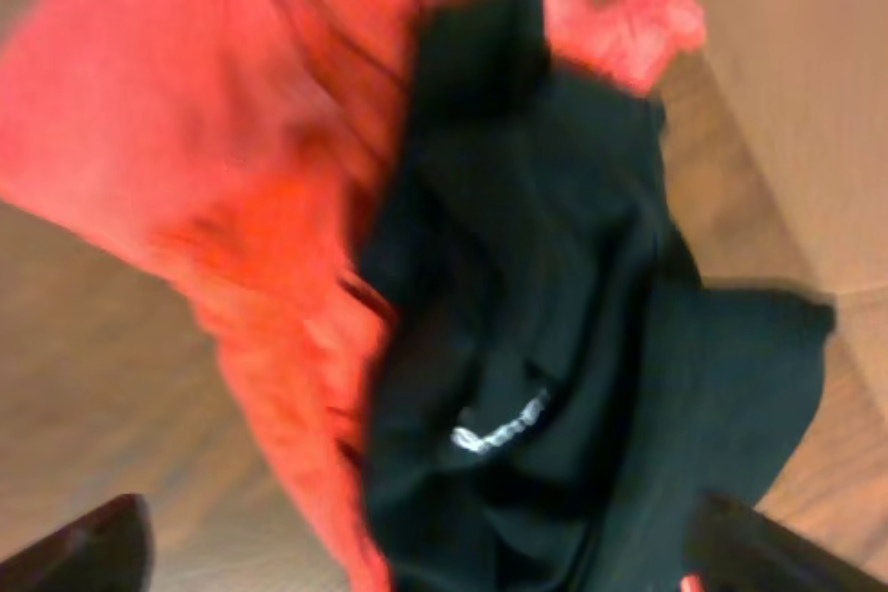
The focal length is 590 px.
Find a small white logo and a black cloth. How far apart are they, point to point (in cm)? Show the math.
Small white logo: pixel (465, 438), depth ≈ 19.9 cm
Black cloth: pixel (594, 389), depth ≈ 20.5 cm
Difference in the image plane ≈ 4.8 cm
Depth difference = 20.5 - 19.9 = 0.6 cm
Distance = sqrt(difference in the image plane^2 + depth difference^2) = sqrt(4.8^2 + 0.6^2) = 4.8 cm
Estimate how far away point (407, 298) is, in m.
0.250
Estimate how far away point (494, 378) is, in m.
0.202
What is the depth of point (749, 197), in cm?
33.8
